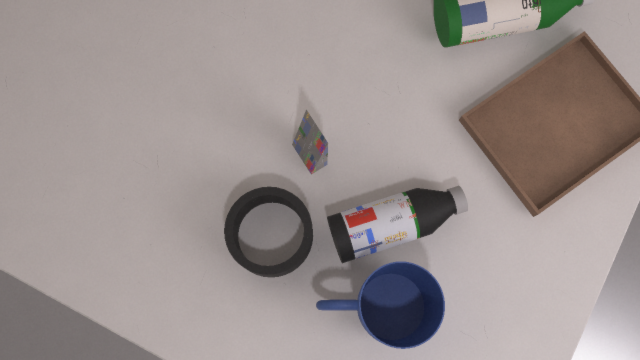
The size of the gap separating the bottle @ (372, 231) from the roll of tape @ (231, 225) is 1.8 cm.
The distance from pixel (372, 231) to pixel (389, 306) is 9.3 cm.
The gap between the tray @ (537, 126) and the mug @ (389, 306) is 15.3 cm.
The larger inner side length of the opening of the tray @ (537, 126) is 17.5 cm.
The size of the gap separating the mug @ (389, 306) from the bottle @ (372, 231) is 2.1 cm.
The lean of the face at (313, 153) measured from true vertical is 13 deg.
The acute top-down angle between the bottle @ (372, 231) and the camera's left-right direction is 18 deg.
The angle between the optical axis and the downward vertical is 12 deg.
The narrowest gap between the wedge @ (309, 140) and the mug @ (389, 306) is 13.5 cm.
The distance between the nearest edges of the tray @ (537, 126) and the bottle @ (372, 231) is 5.7 cm.
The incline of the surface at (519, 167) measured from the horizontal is 0 deg.
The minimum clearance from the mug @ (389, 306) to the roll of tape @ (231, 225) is 4.5 cm.
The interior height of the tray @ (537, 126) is 1.4 cm.
